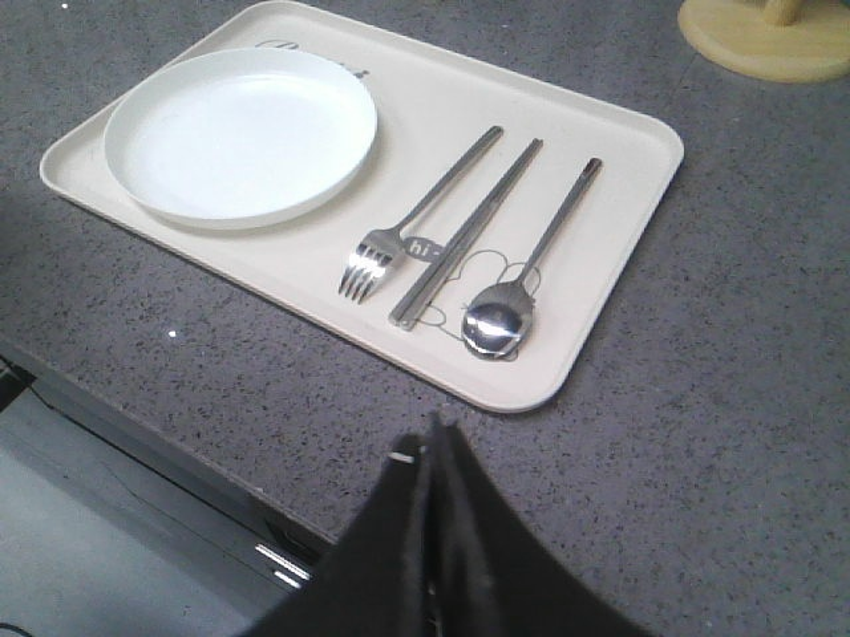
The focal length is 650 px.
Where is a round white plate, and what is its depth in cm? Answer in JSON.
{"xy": [237, 138], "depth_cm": 47.1}
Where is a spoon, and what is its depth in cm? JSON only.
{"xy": [500, 315], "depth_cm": 37.0}
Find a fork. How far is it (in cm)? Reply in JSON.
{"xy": [376, 252], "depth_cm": 39.2}
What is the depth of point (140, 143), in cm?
46.5
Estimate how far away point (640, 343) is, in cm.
37.0
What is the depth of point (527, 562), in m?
0.074
